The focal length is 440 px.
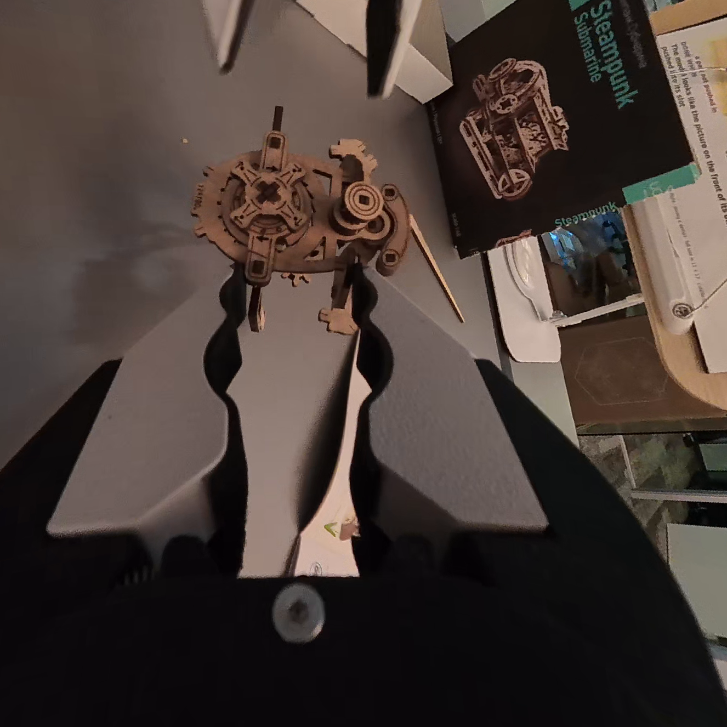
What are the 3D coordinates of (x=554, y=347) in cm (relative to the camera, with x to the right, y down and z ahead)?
(21.9, -2.5, 56.0)

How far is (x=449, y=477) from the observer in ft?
0.25

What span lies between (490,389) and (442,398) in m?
0.01

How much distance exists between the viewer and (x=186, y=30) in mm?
202

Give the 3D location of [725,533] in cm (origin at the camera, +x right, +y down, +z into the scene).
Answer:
(270.6, 123.8, 401.3)

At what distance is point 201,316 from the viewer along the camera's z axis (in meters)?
0.10

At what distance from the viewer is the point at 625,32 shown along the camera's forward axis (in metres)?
0.31

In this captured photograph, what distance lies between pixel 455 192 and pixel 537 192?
0.234ft

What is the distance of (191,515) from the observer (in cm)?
6.9

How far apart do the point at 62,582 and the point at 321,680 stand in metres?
0.04

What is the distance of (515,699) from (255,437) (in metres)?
0.17

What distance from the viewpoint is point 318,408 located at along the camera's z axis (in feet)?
0.80

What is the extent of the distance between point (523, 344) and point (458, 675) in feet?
1.51

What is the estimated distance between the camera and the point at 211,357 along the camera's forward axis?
0.09 m

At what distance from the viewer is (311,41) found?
28.7 cm

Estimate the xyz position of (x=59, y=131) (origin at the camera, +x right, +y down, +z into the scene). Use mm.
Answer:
(-121, -92, 150)

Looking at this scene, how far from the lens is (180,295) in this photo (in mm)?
186

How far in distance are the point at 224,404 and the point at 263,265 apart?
0.221 ft
